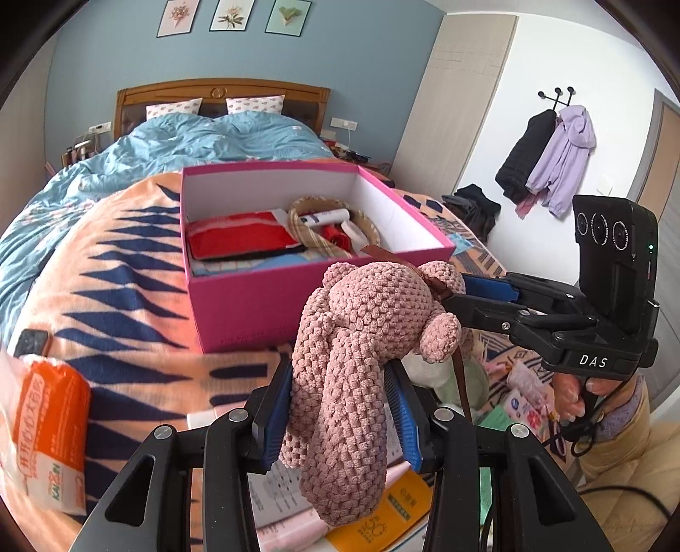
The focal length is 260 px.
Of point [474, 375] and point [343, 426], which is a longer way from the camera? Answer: Point [474, 375]
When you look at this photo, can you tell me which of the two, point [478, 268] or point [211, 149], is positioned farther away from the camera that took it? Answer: Point [211, 149]
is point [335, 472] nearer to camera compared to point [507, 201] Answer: Yes
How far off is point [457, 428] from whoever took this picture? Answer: 0.065 metres
